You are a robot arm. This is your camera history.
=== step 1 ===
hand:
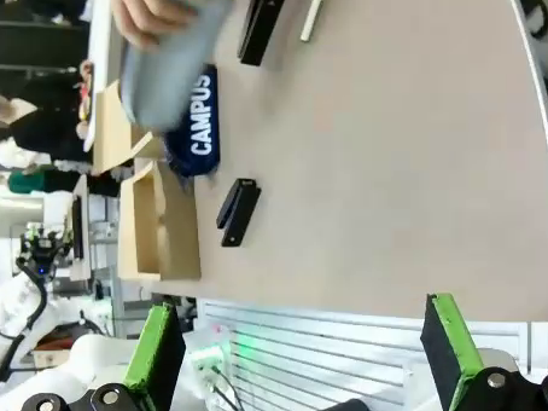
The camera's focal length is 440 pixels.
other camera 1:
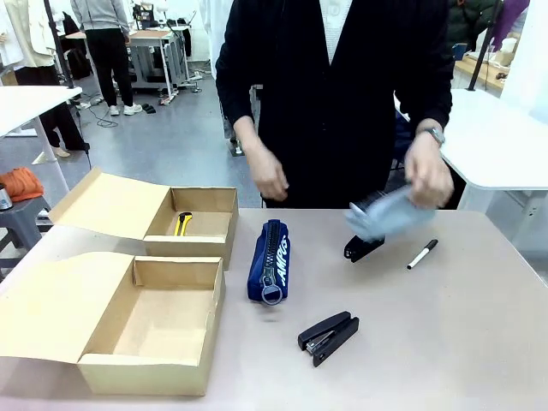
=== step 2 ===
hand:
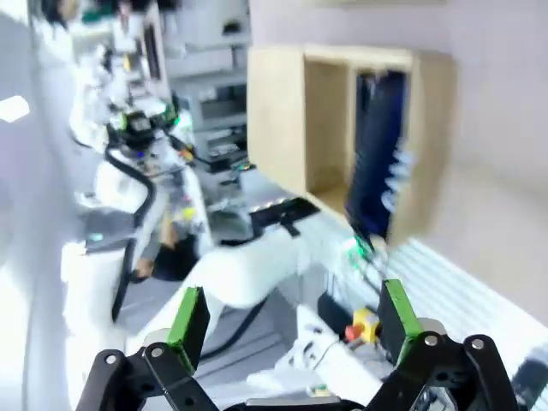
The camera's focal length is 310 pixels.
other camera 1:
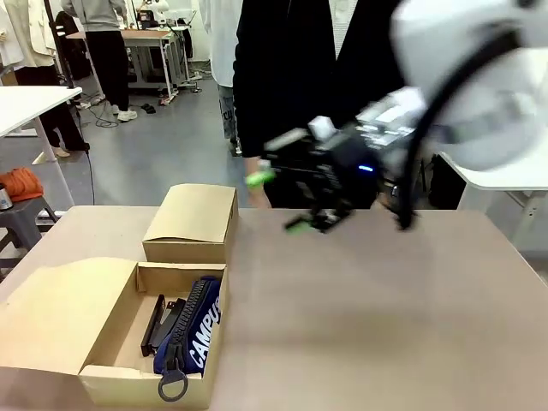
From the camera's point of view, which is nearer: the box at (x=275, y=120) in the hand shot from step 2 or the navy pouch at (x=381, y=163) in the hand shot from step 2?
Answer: The navy pouch.
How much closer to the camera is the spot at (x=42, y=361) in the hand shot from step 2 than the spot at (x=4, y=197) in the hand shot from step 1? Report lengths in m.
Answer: 3.365 m.
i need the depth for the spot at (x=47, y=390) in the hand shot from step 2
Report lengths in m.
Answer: ~1.737 m.
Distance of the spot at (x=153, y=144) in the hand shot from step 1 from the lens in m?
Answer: ~0.897 m.
